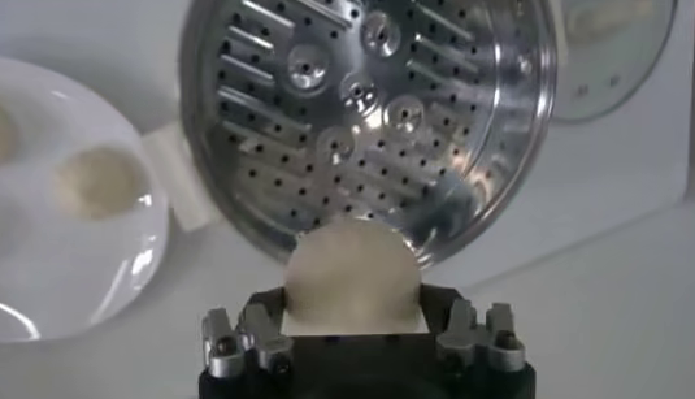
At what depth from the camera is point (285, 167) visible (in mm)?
393

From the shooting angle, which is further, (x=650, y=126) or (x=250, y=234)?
(x=650, y=126)

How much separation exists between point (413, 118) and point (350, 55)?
0.09m

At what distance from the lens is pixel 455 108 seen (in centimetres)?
42.2

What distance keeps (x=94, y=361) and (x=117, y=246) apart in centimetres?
17.0

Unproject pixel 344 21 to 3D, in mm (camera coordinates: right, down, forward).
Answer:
(-2, -153, 369)

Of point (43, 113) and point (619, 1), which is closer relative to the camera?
point (43, 113)

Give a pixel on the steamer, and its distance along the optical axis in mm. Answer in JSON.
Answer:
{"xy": [373, 95], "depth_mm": 394}

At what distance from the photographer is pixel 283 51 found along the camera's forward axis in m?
0.36

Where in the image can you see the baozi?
[352,274]

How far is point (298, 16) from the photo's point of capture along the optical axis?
14.05 inches

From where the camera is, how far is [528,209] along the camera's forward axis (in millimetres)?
660

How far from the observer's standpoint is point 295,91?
0.38 meters

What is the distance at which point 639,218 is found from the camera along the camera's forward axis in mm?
732

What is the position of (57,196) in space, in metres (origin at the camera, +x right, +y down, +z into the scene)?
(-0.312, -0.003, 0.454)

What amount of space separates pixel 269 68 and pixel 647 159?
0.65 meters

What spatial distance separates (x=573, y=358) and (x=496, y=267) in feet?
0.57

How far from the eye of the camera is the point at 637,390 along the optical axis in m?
0.47
